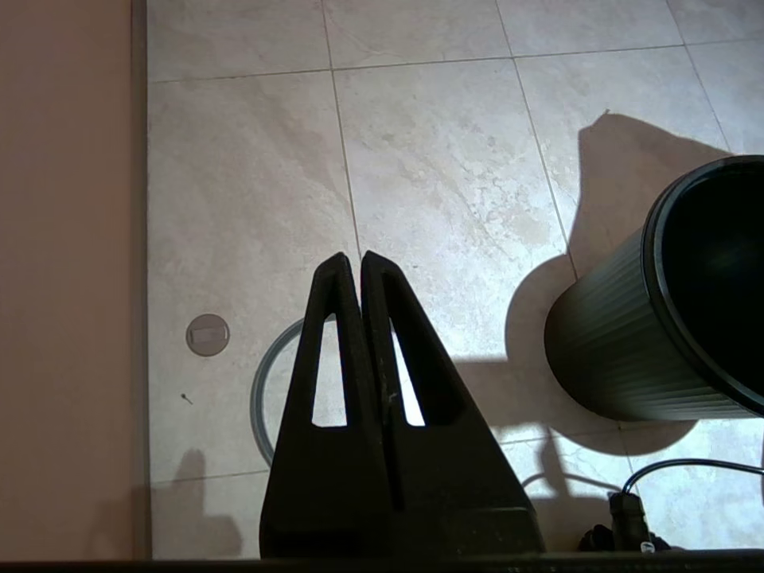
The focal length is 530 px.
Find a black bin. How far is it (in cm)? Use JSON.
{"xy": [682, 331], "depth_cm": 43.4}
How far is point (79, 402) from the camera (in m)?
0.488
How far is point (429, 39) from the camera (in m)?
0.883
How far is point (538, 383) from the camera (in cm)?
69.9
